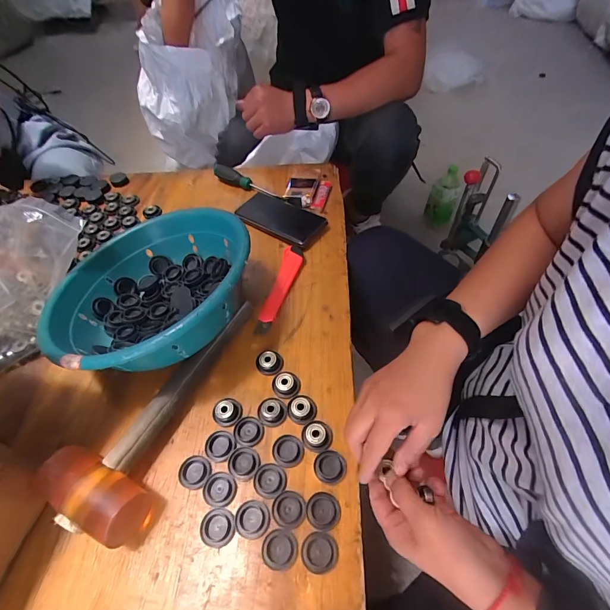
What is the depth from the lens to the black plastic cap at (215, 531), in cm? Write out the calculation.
Edges: (217, 508), (217, 549)
True size parallel to the image plane ≈ 4.0 cm
Size in the image = 549 - 508 = 41 px
Focal length ≈ 360 px
Depth = focal length * true size / size in the image = 360 * 4.0 / 41 = 35.1 cm
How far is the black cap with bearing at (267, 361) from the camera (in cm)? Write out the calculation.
Edges: (255, 362), (283, 362)
True size parallel to the image plane ≈ 3.5 cm
Size in the image = 283 - 255 = 28 px
Depth = focal length * true size / size in the image = 360 * 3.5 / 28 = 45.0 cm
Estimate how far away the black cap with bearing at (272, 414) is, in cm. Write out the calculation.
Edges: (257, 413), (286, 413)
True size parallel to the image plane ≈ 3.4 cm
Size in the image = 286 - 257 = 29 px
Depth = focal length * true size / size in the image = 360 * 3.4 / 29 = 42.2 cm
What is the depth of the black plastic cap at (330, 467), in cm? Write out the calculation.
Edges: (329, 449), (329, 484)
True size parallel to the image plane ≈ 3.6 cm
Size in the image = 484 - 449 = 35 px
Depth = focal length * true size / size in the image = 360 * 3.6 / 35 = 37.0 cm
